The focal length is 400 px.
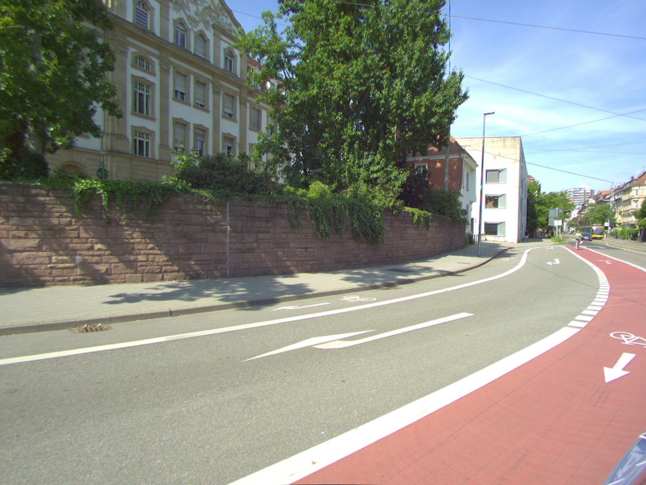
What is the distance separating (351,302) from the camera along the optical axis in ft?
29.5

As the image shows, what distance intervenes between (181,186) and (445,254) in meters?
17.7

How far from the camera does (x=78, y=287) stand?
378 inches

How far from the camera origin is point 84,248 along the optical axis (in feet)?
32.7

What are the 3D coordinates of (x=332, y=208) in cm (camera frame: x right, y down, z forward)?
(34, -116, 1432)

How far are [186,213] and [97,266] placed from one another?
2527 mm

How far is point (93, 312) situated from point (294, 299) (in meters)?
4.17

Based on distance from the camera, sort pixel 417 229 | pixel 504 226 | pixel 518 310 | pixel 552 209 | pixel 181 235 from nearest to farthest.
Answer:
pixel 518 310 → pixel 181 235 → pixel 417 229 → pixel 504 226 → pixel 552 209

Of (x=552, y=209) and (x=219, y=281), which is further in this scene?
(x=552, y=209)

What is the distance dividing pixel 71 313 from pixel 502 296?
931 centimetres

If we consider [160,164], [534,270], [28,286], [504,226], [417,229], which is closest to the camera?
[28,286]

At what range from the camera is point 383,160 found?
20.4 metres

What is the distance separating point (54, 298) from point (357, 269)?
30.5ft

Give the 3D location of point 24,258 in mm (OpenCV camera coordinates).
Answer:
(-6936, 367, 9465)

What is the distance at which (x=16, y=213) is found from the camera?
9359mm

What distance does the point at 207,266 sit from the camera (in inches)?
455

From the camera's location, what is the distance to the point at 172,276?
11.0 m

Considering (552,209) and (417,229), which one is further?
(552,209)

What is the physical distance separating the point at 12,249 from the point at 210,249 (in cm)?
448

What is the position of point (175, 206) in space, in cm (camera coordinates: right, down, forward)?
(-401, -95, 1102)

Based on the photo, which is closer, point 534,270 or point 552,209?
point 534,270

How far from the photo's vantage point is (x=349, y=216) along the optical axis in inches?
596

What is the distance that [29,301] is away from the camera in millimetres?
8001
